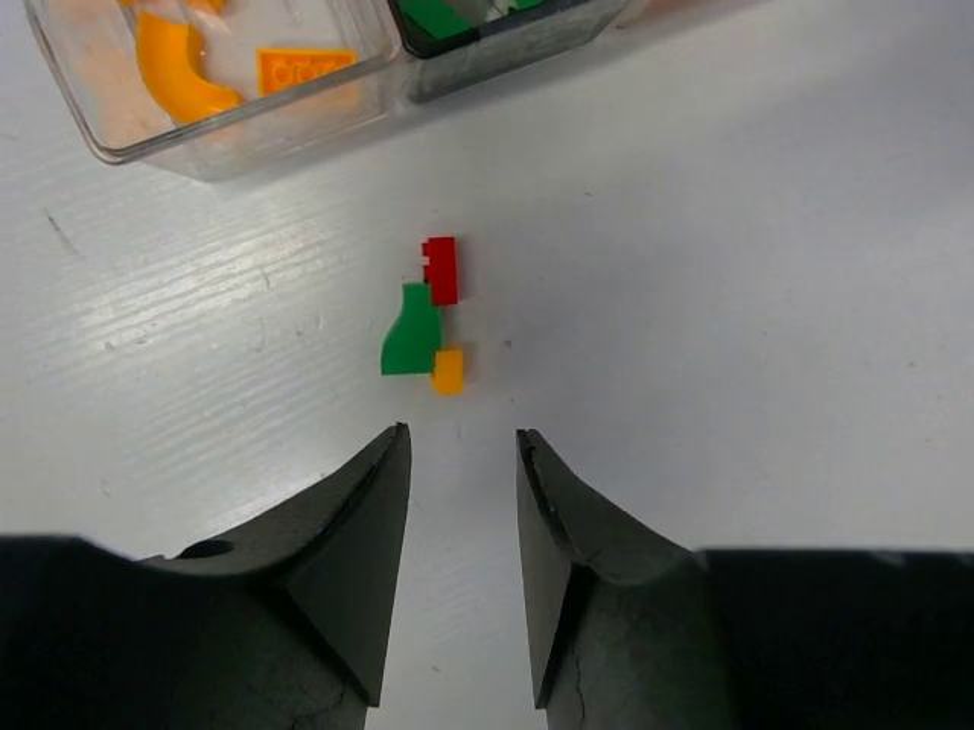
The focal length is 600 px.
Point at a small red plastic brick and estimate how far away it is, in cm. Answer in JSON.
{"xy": [437, 250], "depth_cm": 20.9}
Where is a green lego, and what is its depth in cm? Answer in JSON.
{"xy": [411, 345], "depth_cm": 21.2}
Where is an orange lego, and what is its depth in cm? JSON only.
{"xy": [282, 67], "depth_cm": 19.2}
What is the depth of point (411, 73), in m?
0.17
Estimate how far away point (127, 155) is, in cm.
14.3
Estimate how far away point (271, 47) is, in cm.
18.9
